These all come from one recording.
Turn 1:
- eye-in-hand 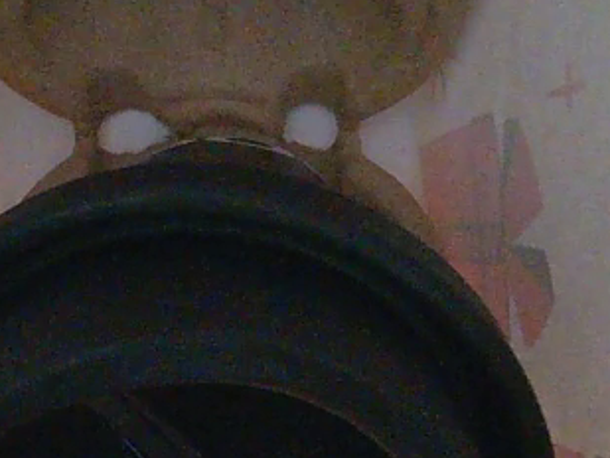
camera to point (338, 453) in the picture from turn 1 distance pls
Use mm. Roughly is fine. 78 millimetres
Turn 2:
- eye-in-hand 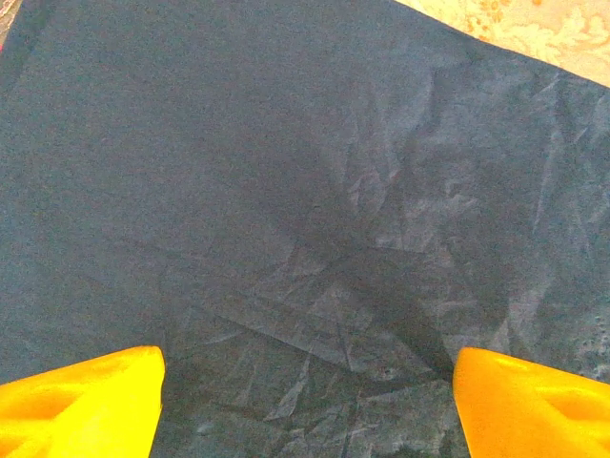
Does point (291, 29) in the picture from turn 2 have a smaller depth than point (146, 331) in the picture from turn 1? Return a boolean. False
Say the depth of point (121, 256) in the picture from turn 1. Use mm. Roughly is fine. 79 millimetres
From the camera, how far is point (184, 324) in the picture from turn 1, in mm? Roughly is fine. 69 millimetres
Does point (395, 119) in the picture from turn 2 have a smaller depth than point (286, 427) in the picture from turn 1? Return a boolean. False
